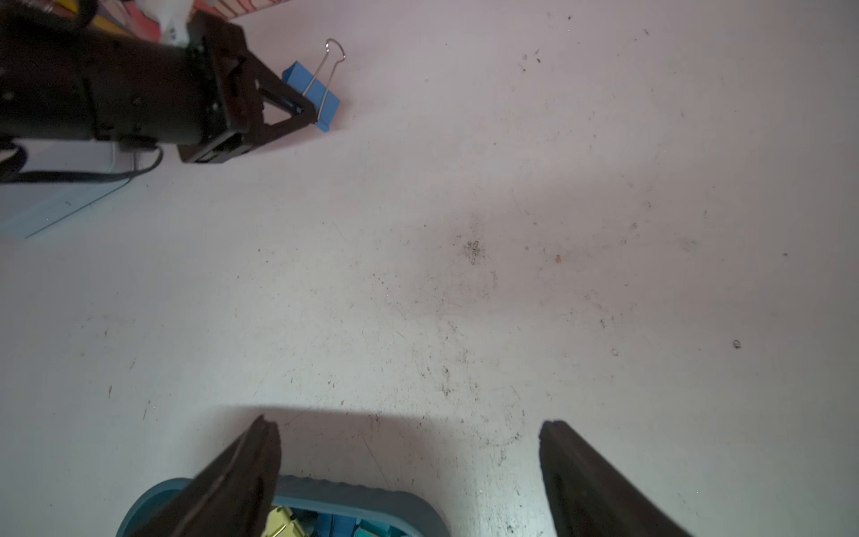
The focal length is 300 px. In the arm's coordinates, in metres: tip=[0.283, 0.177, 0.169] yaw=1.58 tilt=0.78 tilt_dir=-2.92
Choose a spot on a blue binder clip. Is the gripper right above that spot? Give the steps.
Blue binder clip: pixel (299, 79)
Spot straight below the gripper: (457, 396)
Error right in the image ≈ -0.137 m
Error up in the image ≈ 0.265 m
Image right, in the arm's axes = (cos(yaw), sin(yaw)) = (cos(1.58), sin(1.58)) = (-0.009, 1.000)
Image up, in the arm's axes = (-sin(yaw), cos(yaw)) = (-1.000, -0.009)
Move = error right × image right + error up × image up = -0.137 × (-0.009, 1.000) + 0.265 × (-1.000, -0.009) = (-0.264, -0.139) m
Target = tip + move = (0.283, 0.177) + (-0.264, -0.139) = (0.019, 0.038) m
Length of the move = √((-0.264)² + (-0.139)²) = 0.298 m
Lined up (within 0.02 m)? 0.298 ≥ 0.02, so no
